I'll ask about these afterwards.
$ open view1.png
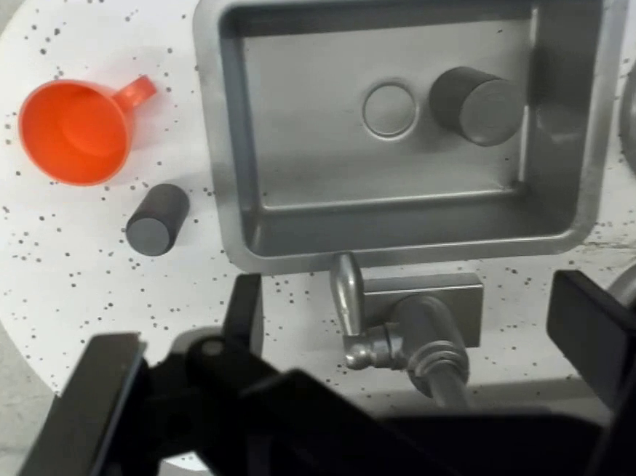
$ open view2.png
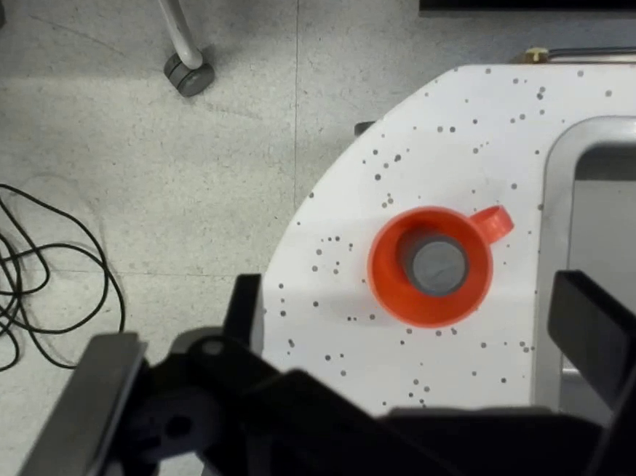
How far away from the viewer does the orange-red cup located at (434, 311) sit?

26.7cm

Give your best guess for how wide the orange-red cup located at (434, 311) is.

5.8cm

